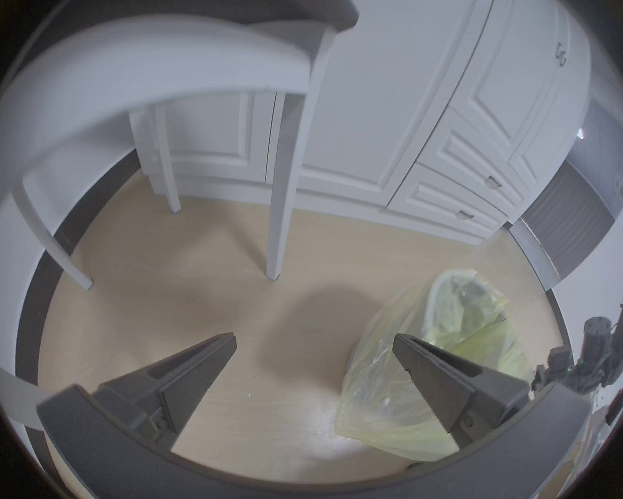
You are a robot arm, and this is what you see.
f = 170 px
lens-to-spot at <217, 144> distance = 366 mm
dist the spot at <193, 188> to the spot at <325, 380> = 620 mm
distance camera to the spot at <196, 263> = 365 mm
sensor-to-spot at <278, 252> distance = 314 mm
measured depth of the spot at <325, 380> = 284 mm
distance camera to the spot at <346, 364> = 309 mm
